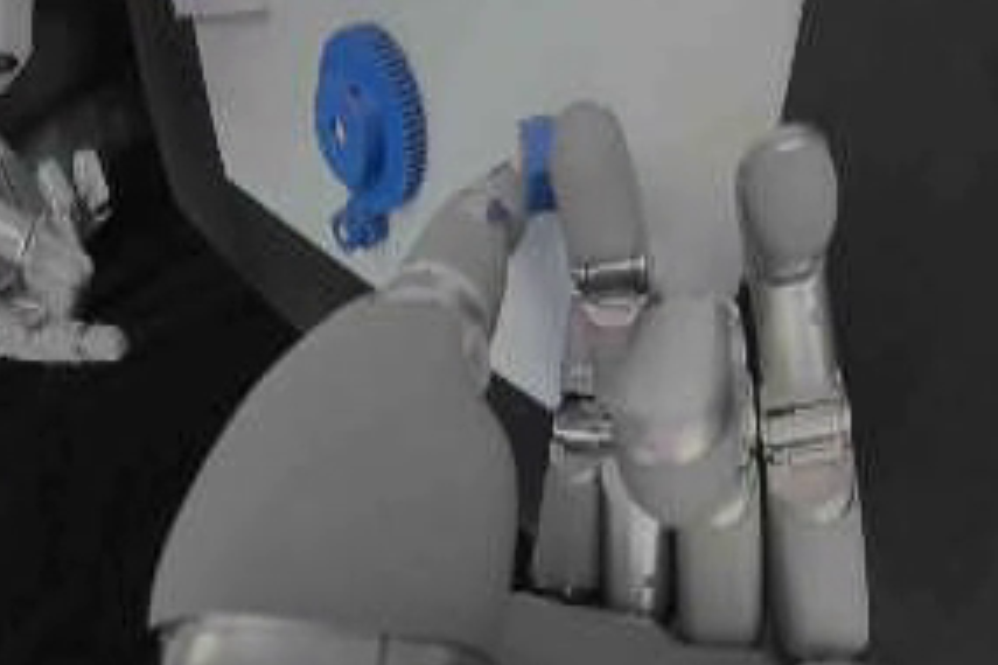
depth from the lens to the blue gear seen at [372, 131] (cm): 15.9
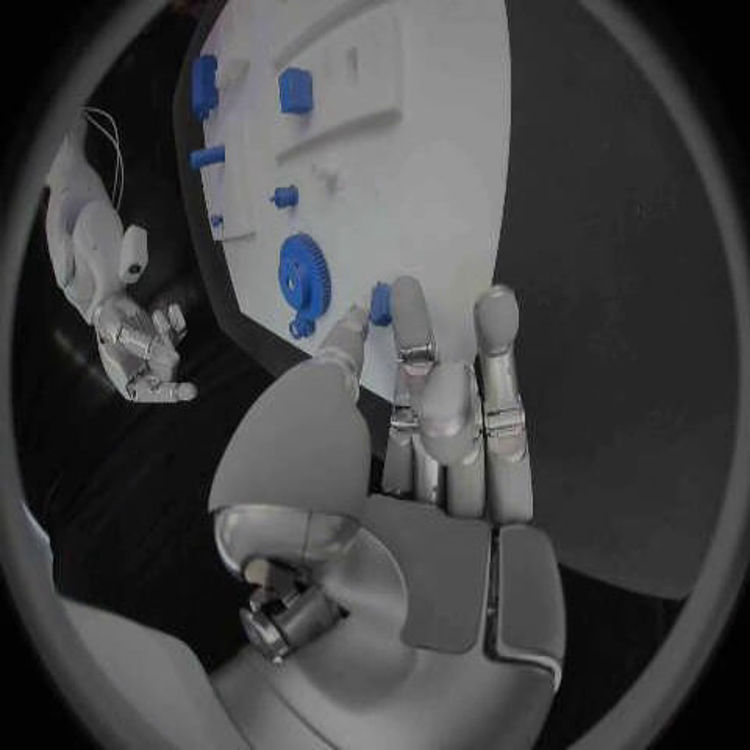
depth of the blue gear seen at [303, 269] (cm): 14.8
